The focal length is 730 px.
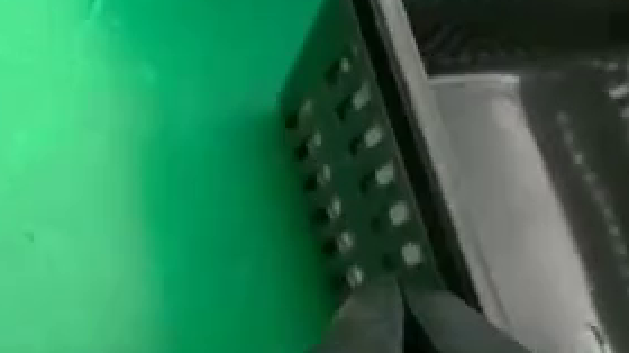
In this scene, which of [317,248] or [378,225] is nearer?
[378,225]

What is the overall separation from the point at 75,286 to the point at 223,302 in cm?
2.8

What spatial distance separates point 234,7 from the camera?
0.544 feet

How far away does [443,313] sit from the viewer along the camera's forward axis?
0.088 meters

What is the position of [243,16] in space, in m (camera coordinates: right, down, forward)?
(-0.016, -0.036, 0.166)

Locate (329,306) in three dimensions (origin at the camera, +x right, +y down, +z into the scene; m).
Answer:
(0.003, 0.028, 0.154)

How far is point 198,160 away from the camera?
0.149 meters

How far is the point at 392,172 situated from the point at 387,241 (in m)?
0.014

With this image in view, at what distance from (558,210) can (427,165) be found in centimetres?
9.7

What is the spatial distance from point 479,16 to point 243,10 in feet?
0.178

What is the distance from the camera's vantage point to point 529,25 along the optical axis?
182 millimetres

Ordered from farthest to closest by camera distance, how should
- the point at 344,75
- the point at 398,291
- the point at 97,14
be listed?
the point at 97,14 → the point at 344,75 → the point at 398,291

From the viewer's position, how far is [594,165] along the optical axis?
20.2cm

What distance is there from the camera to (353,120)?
0.414 ft

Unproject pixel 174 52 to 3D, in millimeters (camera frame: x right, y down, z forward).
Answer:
(-29, -26, 154)

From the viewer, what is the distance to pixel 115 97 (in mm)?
145

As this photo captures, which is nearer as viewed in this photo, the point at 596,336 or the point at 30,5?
the point at 30,5

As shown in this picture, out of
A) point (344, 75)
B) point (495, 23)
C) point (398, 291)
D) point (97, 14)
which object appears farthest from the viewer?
point (495, 23)

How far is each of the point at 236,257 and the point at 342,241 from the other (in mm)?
22

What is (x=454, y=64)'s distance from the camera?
0.601ft

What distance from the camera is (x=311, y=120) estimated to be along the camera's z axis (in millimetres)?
143

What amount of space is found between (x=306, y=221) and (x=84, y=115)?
50 millimetres

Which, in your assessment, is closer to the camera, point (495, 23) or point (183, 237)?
point (183, 237)
